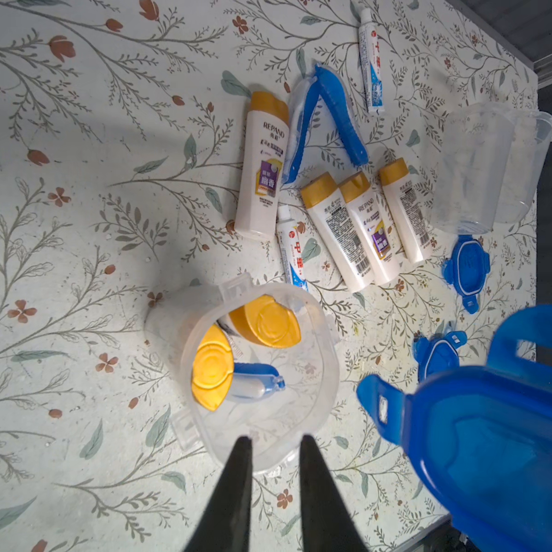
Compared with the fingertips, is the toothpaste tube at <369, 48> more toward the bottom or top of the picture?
Top.
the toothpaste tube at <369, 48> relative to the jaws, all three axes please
4.3 inches to the right, 5.7 inches up, 13.9 inches forward.
